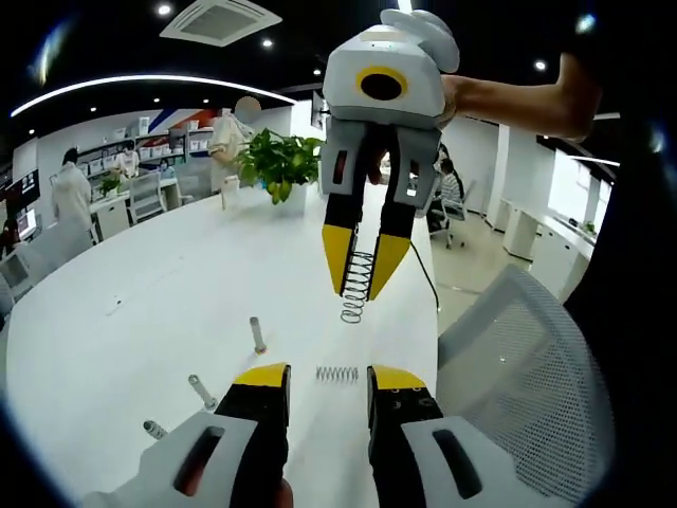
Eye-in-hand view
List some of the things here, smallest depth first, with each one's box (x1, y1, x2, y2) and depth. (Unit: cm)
- small metal cylinder: [188, 375, 217, 411], 18.8 cm
- small metal cylinder: [250, 316, 267, 355], 27.8 cm
- green potted plant: [237, 129, 322, 213], 69.7 cm
- gray mesh chair: [175, 159, 212, 204], 212.7 cm
- gray mesh chair: [431, 180, 475, 249], 252.2 cm
- white cabinet: [486, 199, 512, 233], 352.0 cm

